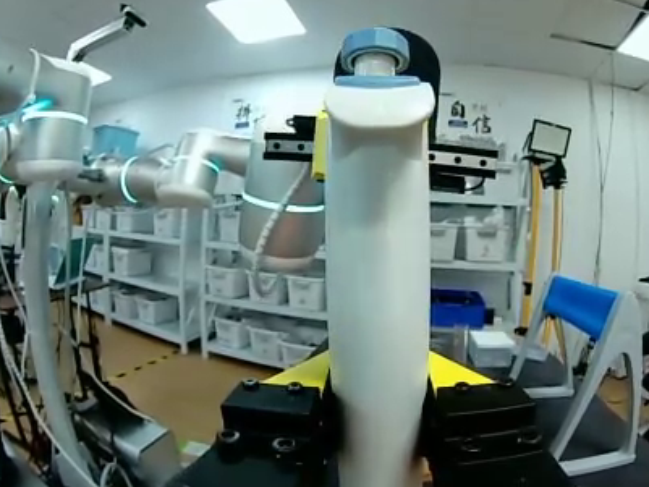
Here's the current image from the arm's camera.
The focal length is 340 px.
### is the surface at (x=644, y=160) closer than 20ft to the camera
Yes

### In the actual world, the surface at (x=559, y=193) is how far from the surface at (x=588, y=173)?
2.3ft

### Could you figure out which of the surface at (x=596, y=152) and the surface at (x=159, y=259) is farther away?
The surface at (x=159, y=259)

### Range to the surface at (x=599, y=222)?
7.0ft

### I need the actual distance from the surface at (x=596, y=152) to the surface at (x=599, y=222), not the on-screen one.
2.0ft

